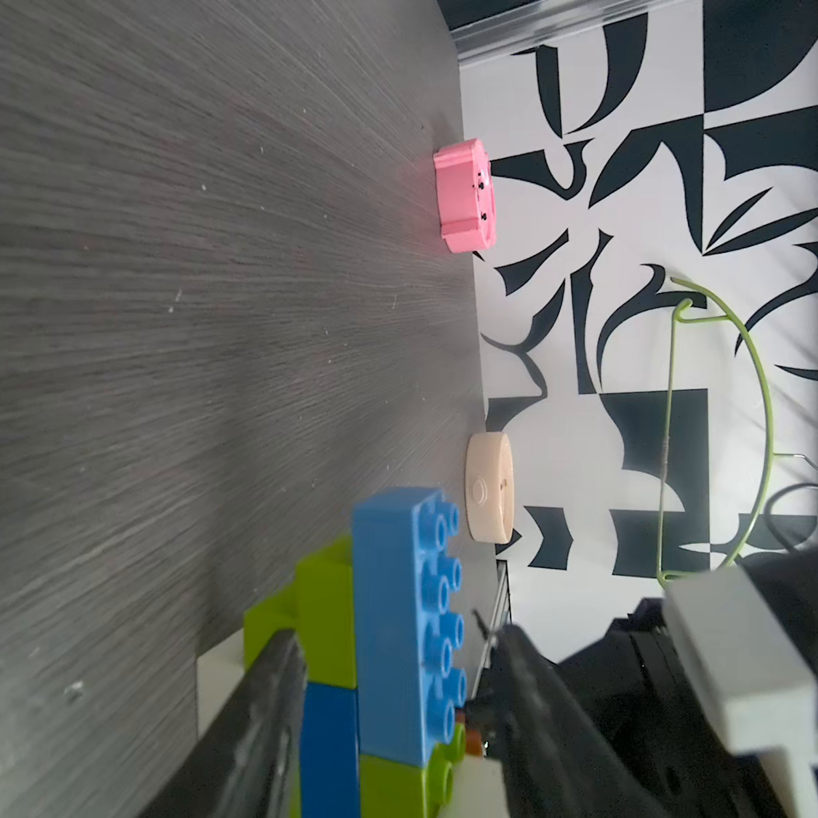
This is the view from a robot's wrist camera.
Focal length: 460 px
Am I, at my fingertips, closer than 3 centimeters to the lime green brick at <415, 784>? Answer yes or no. no
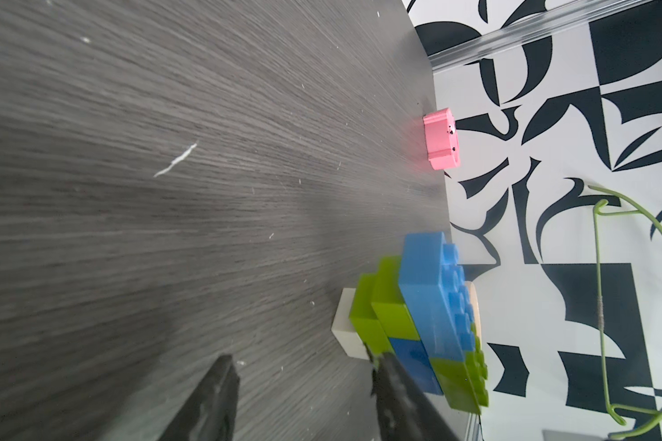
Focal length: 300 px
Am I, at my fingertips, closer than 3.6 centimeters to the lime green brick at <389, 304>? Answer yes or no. no
